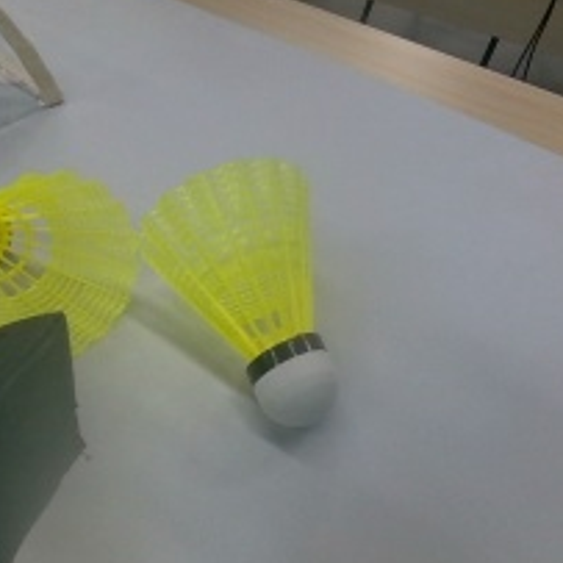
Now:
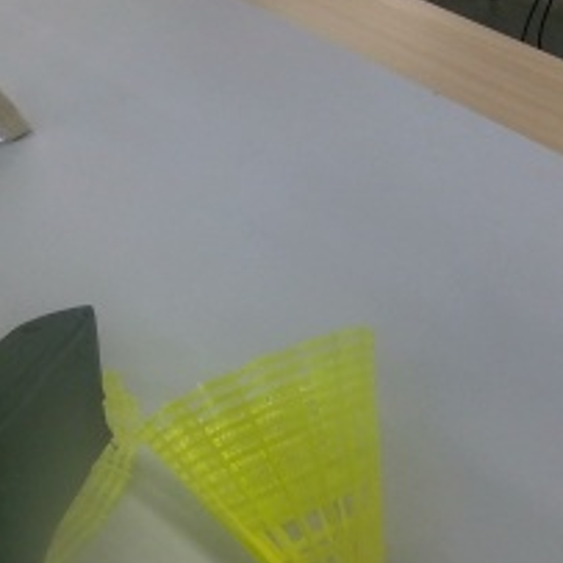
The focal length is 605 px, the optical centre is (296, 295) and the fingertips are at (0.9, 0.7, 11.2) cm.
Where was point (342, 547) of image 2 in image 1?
[277, 307]
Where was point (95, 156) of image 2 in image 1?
[114, 117]
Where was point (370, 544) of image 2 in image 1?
[297, 308]
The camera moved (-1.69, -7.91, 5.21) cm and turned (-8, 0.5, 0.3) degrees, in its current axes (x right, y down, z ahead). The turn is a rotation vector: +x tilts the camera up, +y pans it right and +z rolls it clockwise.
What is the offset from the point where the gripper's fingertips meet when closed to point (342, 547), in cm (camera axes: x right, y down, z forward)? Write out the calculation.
Same point in image 1: (277, 307)
Lens distortion: small
Corrected for the turn = (277, 307) rotated by (8, -0.5, -0.3) degrees = (271, 222)
Disparity in y = 222 - 547 = -325 px
Pixels from centre = 222 - 295 = -73 px
Depth = (focal length * move down - pixels from centre * move ahead) / disparity = (605 * (-7.91) - (-73) * 5.21) / (-325) = (-4785.55 - (-380.33)) / (-325) = -4405.22 / (-325) = 13.6 cm
Right of the camera = (x - centre x) * depth / focal length = (342 - 296) * 13.6 / 605 = 1.0 cm
Down from the camera = (y - centre y) * depth / focal length = (547 - 295) * 13.6 / 605 = 5.7 cm
Offset = (right, down, depth) - fingertips = (1.0, 5.7, 13.6) - (0.9, 0.7, 11.2) = (0.1, 5.0, 2.4) cm
If I closed now, would that point be between the fingertips? no
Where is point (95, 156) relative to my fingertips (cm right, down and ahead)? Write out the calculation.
Same point in image 1: (114, 117)
Lens distortion: small
Corrected for the turn = (114, 117) rotated by (8, -0.5, -0.3) degrees = (97, 21)
Disparity in y = 21 - 156 = -135 px
Pixels from centre = 21 - 295 = -274 px
Depth = (focal length * move down - pixels from centre * move ahead) / disparity = (605 * (-7.91) - (-274) * 5.21) / (-135) = (-4785.55 - (-1427.54)) / (-135) = -3358.01 / (-135) = 24.9 cm
Right of the camera = (x - centre x) * depth / focal length = (95 - 296) * 24.9 / 605 = -8.3 cm
Down from the camera = (y - centre y) * depth / focal length = (156 - 295) * 24.9 / 605 = -5.7 cm
Offset = (right, down, depth) - fingertips = (-8.3, -5.7, 24.9) - (0.9, 0.7, 11.2) = (-9.2, -6.4, 13.7) cm
If I closed now, would that point be between the fingertips? no
